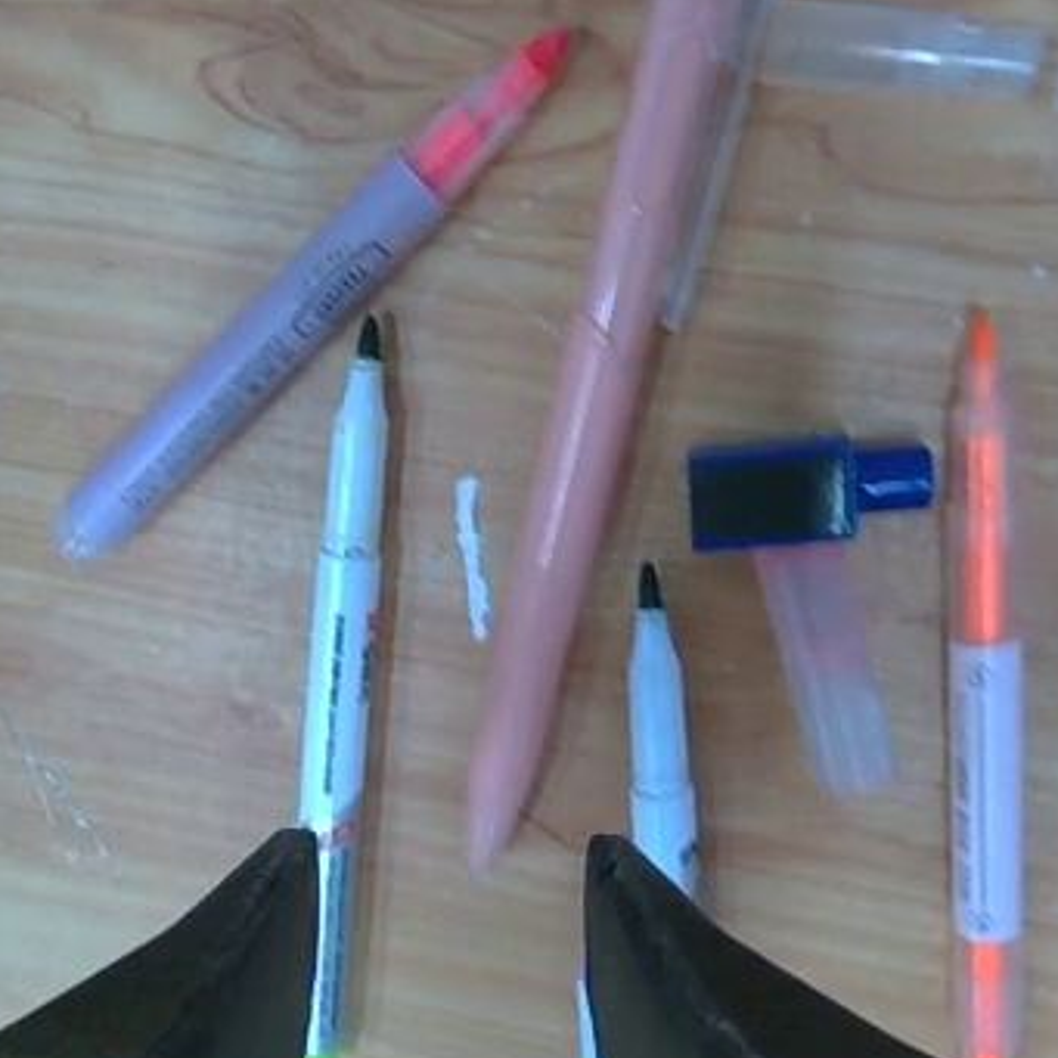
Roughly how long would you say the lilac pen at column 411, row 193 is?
4.1 in
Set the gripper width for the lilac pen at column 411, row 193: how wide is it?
0.4 in
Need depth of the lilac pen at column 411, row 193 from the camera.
6.4 in
